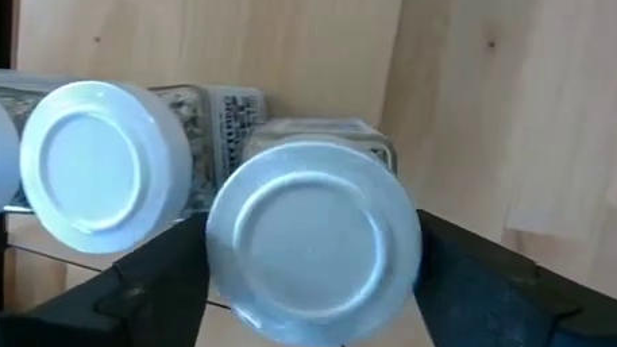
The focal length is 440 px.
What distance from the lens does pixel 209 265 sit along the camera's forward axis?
92 mm

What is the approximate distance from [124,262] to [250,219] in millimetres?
26

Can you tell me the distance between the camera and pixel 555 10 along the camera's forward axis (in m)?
0.217

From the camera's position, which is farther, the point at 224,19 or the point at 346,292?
the point at 224,19

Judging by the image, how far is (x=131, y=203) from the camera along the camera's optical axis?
10.2cm

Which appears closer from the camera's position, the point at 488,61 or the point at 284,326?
the point at 284,326

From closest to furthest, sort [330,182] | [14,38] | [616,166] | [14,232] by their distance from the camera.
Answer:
[330,182] → [616,166] → [14,38] → [14,232]

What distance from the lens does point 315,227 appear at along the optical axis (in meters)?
0.089

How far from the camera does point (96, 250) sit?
0.354 feet

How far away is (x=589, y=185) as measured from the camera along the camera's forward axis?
228mm

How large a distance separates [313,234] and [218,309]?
20.7 centimetres

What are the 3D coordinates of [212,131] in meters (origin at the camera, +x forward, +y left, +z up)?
(0.129, 0.029, 0.013)

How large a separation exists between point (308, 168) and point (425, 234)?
0.029m

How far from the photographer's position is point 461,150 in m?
0.235

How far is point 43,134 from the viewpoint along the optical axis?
0.105 metres

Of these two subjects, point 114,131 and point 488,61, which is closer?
point 114,131

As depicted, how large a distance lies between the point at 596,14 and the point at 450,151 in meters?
0.091

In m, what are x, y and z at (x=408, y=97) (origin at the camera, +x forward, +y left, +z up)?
(0.234, -0.052, 0.040)

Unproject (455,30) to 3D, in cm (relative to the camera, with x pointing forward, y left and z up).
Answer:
(22.5, -7.4, 7.2)

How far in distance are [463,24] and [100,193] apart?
19.3 centimetres

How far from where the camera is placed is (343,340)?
9.2 centimetres

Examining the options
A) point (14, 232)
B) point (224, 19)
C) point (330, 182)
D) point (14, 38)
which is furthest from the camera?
point (14, 232)

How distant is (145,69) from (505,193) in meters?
0.194
